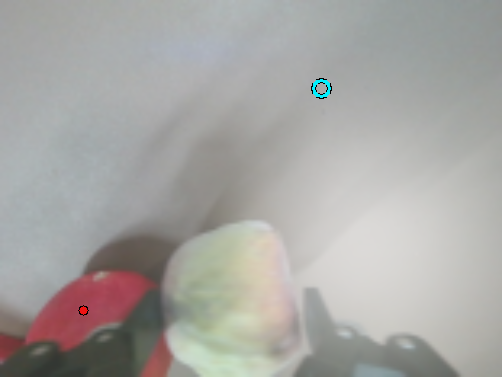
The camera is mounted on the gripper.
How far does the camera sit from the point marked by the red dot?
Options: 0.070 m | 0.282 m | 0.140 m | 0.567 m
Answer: 0.140 m
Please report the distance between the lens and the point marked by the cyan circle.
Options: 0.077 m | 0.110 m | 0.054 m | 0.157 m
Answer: 0.157 m
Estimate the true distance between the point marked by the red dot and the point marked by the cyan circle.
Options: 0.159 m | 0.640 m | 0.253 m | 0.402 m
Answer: 0.159 m
